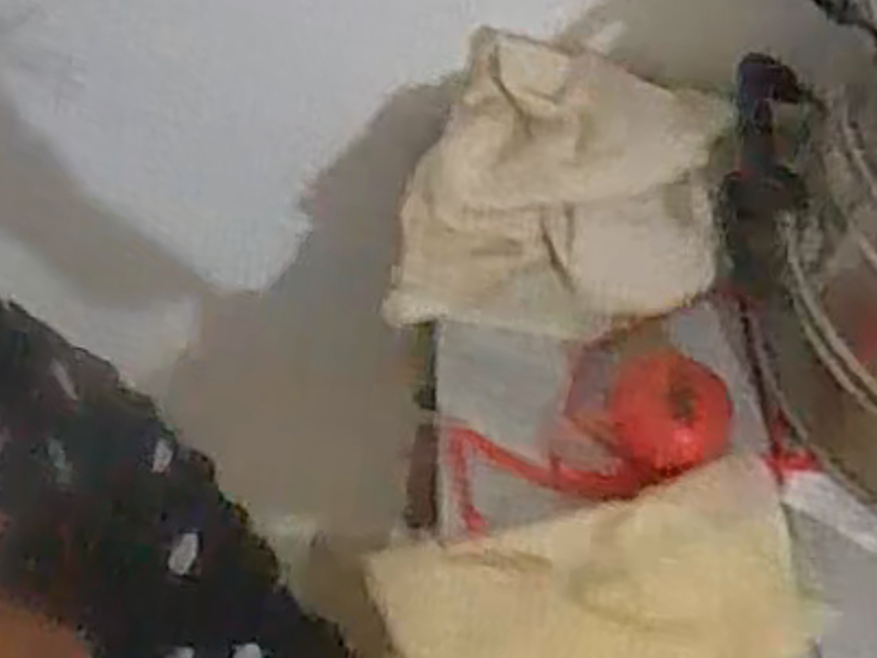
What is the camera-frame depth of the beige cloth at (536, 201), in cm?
86.1
